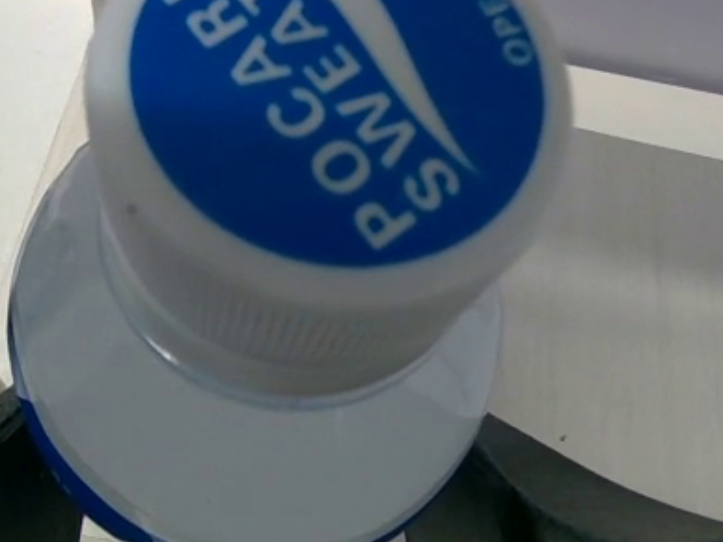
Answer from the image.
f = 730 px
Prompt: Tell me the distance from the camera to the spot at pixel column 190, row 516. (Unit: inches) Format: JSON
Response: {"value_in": 3.4}

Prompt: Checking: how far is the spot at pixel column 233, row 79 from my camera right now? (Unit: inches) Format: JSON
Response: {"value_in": 2.2}

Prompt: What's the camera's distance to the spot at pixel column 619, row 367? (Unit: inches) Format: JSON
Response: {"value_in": 11.0}

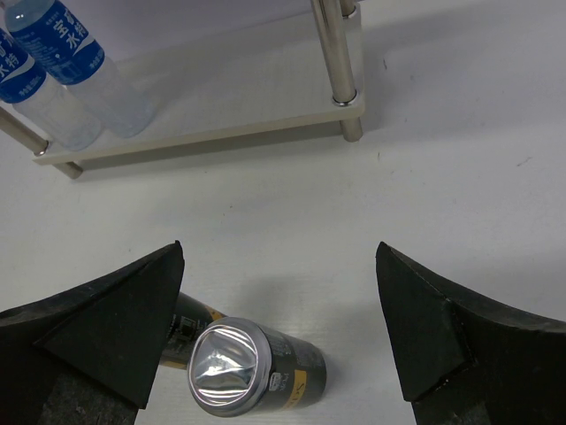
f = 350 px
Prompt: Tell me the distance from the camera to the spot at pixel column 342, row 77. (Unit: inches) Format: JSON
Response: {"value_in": 14.0}

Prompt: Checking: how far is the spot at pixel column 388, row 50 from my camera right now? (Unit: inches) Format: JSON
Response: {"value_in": 19.7}

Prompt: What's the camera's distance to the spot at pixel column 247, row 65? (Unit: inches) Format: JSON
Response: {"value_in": 18.7}

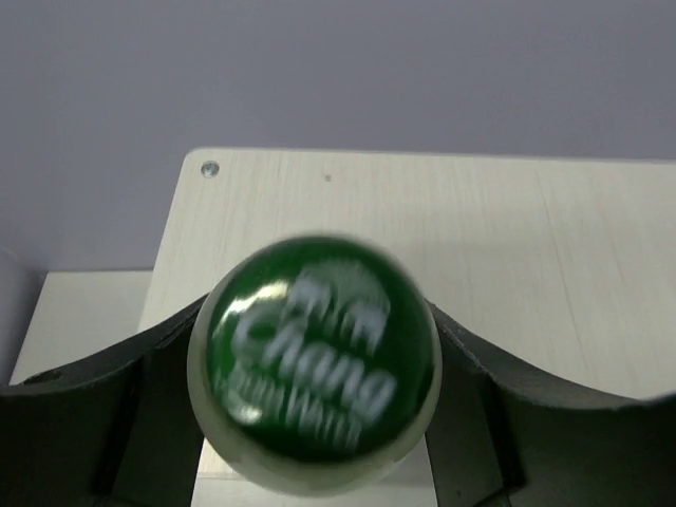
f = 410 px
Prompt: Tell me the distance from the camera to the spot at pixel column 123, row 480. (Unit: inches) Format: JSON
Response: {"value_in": 3.0}

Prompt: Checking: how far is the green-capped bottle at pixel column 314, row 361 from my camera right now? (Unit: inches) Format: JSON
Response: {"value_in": 3.5}

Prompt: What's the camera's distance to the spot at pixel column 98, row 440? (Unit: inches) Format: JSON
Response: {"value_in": 2.6}

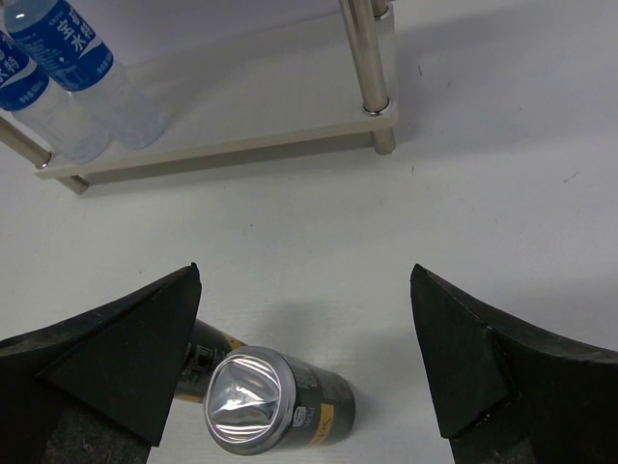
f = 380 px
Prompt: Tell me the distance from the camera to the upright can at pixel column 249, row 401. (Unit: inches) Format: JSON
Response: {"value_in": 7.9}

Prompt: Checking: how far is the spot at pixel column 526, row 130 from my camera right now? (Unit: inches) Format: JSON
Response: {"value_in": 15.8}

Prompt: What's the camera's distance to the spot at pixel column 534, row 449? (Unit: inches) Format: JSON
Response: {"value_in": 2.6}

